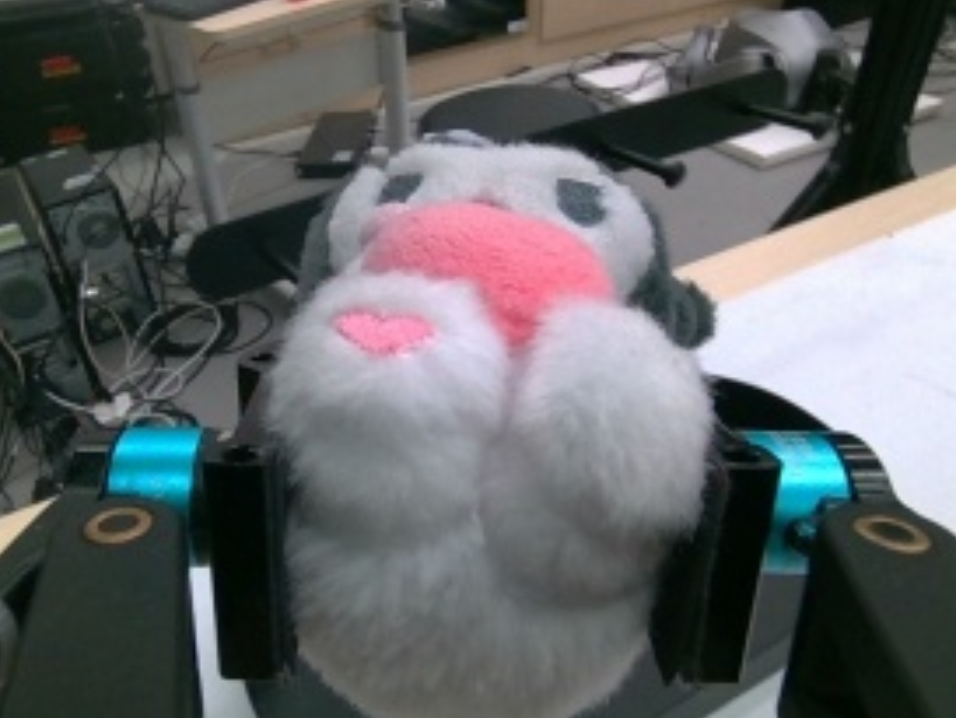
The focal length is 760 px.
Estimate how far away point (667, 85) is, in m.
2.53
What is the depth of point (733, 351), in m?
0.47
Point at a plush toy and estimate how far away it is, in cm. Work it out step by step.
Location: (492, 404)
Edge pixels: (281, 439), (709, 439)
Span in the image = 709 - 281 = 428 px
Physical span: about 4.1 cm
Depth = focal length * physical span / span in the image = 760 * 4.1 / 428 = 7.3 cm
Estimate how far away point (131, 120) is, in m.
2.61
